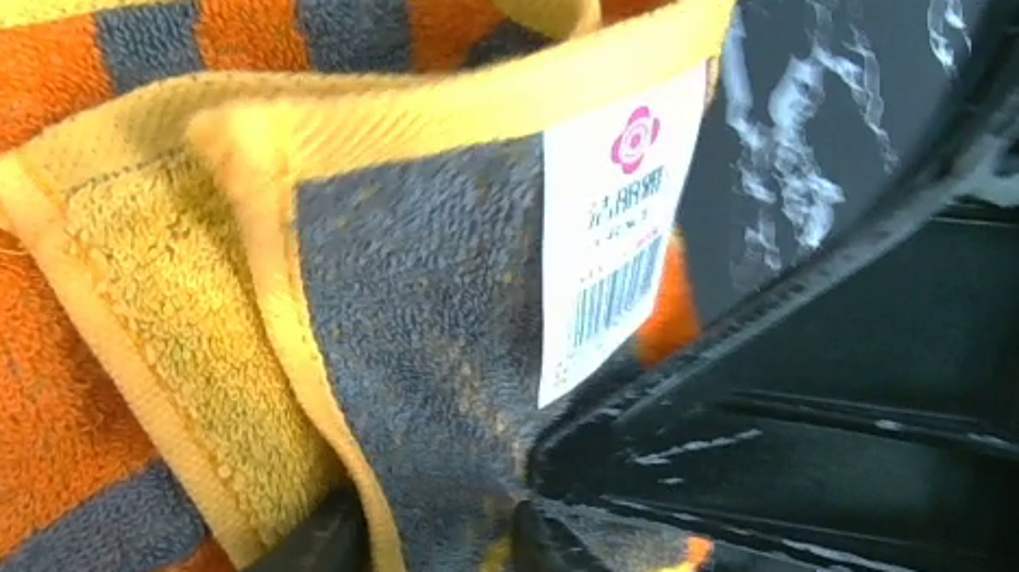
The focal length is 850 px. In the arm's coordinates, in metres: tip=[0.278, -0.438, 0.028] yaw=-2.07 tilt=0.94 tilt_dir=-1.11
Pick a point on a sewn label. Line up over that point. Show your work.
Sewn label: at (617, 159)
Where the gripper would land: (432, 522)
Gap right in the picture ≈ 0.006 m
Gap up in the picture ≈ 0.059 m
Picture right, in the arm's axes = (cos(yaw), sin(yaw)) = (cos(-2.07), sin(-2.07)) = (-0.479, -0.878)
Picture up, in the arm's axes = (-sin(yaw), cos(yaw)) = (0.878, -0.479)
Move = gap right * picture right + gap up * picture up = 0.006 * (-0.479, -0.878) + 0.059 * (0.878, -0.479) = (0.049, -0.034) m
New position = tip + move = (0.278, -0.438) + (0.049, -0.034) = (0.327, -0.472) m
Distance to move = sqrt(0.049^2 + (-0.034)^2) = 0.060 m
Lined up before the move (within 0.02 m)? 0.060 >= 0.02, so no
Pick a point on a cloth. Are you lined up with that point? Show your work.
Cloth: at (258, 296)
Where the gripper would land: (432, 522)
Gap right in the picture ≈ -0.037 m
Gap up in the picture ≈ 0.040 m
Picture right, in the arm's axes = (cos(yaw), sin(yaw)) = (cos(-2.07), sin(-2.07)) = (-0.479, -0.878)
Picture up, in the arm's axes = (-sin(yaw), cos(yaw)) = (0.878, -0.479)
Move = gap right * picture right + gap up * picture up = -0.037 * (-0.479, -0.878) + 0.040 * (0.878, -0.479) = (0.053, 0.013) m
New position = tip + move = (0.278, -0.438) + (0.053, 0.013) = (0.331, -0.425) m
Distance to move = sqrt(0.053^2 + 0.013^2) = 0.055 m
Lined up (within 0.02 m)? 0.055 >= 0.02, so no
